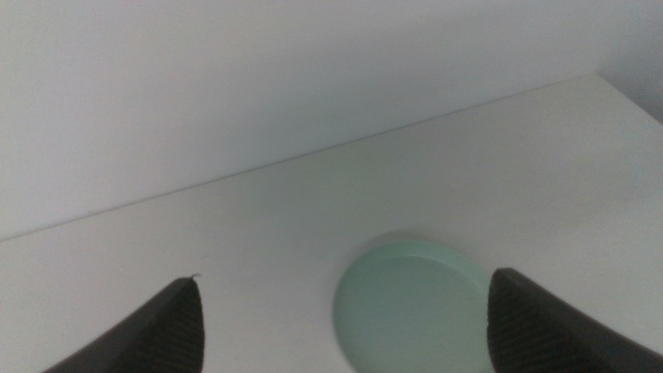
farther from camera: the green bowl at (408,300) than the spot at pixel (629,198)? No.
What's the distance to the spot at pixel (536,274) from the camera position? It's 56.3 centimetres away.
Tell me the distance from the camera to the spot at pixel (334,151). 69.3 centimetres or so.
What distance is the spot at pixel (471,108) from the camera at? Estimated at 76.2 centimetres.
